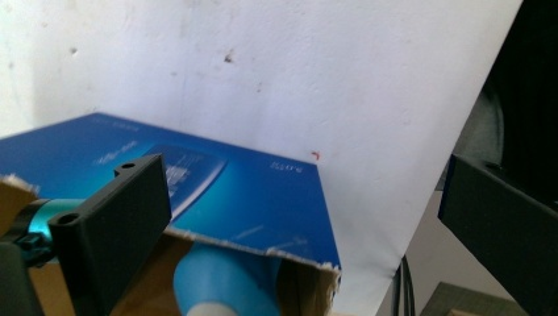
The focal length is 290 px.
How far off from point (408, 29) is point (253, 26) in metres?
0.15

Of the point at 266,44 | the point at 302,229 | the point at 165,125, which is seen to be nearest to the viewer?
the point at 302,229

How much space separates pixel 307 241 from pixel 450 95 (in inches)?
8.90

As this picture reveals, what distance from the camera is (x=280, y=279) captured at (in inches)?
10.54

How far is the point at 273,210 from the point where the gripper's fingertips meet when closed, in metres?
0.10

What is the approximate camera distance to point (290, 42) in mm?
277

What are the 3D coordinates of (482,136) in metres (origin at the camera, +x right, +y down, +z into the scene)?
(0.277, -0.030, 0.387)

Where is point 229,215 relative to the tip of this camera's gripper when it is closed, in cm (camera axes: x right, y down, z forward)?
(-4.2, 3.0, 7.2)

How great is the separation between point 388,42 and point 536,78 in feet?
0.70

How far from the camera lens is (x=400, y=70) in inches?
11.18

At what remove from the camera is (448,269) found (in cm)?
123.3

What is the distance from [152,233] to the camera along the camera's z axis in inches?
3.41

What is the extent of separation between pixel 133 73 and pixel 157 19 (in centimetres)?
5.9

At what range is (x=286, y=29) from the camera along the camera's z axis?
27.3 cm

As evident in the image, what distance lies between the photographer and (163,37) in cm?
27.7

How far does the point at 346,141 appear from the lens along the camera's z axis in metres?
0.31

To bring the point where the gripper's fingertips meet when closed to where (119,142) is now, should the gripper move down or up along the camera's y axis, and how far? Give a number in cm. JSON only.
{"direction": "up", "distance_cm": 2.0}

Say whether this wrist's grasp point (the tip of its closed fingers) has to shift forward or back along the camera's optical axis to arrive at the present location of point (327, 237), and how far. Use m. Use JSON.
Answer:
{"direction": "forward", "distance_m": 0.077}

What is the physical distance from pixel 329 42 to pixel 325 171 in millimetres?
136

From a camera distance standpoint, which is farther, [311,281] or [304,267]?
[304,267]

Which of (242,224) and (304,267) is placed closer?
(242,224)

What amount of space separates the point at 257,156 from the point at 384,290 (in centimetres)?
25.7

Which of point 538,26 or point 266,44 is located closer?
point 266,44

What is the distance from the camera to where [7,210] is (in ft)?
0.72

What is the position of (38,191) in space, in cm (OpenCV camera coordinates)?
(-13.2, 1.8, 15.6)

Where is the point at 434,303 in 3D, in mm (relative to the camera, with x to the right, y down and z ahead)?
(722, 674, 1314)

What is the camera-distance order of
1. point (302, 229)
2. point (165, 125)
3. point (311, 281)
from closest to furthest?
point (302, 229) → point (311, 281) → point (165, 125)
